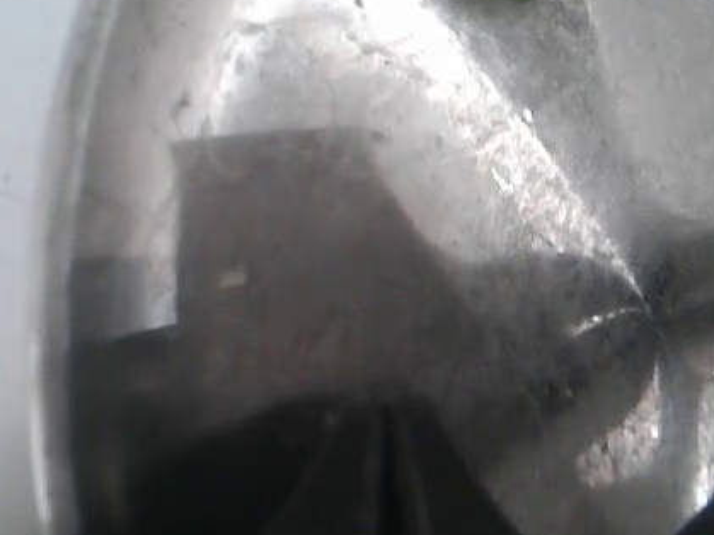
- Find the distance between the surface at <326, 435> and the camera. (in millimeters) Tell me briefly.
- Looking through the camera, the surface at <326, 435> is about 115 mm away.
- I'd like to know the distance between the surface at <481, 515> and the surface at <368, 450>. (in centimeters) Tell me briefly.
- The Euclidean distance from the surface at <481, 515> to the surface at <368, 450> measures 1.8 cm.
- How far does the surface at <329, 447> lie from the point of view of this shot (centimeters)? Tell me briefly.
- The surface at <329, 447> has a depth from the camera of 10.1 cm.
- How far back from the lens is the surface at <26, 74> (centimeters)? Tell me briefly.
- From the viewpoint of this photo, the surface at <26, 74> is 10.0 cm away.
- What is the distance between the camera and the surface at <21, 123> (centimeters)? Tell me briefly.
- Relative to the camera, the surface at <21, 123> sits at a depth of 9.9 cm.
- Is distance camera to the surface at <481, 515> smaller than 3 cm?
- no
